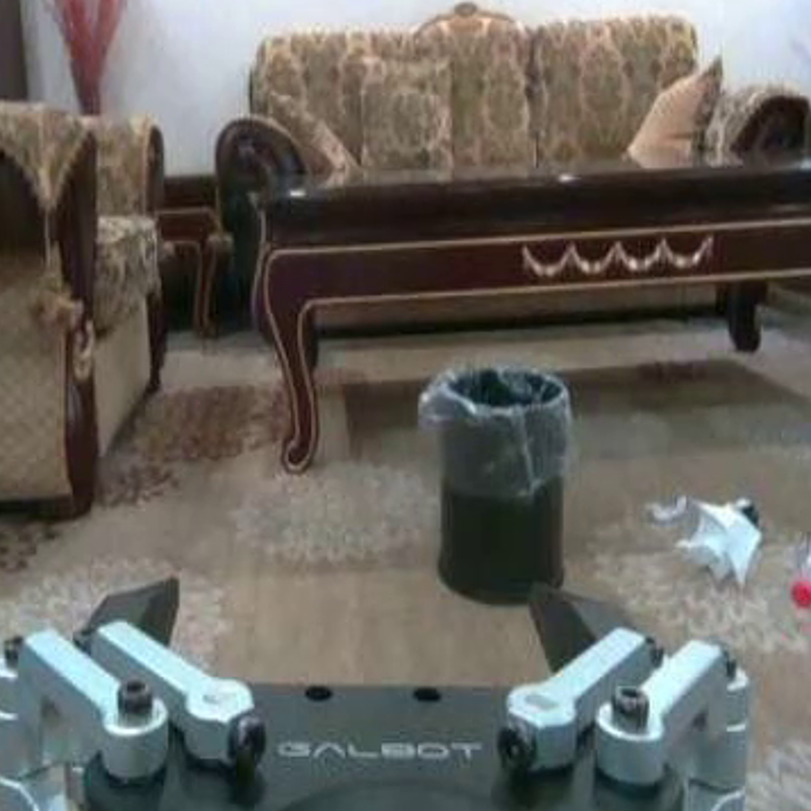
Prompt: In terms of distance to the camera, which is greater: the bin located at (500, 480) or the table located at (605, 237)?
Response: table

Prompt: Verify: width of the bin located at (500, 480) > 0.1 m? (yes/no)
Response: yes

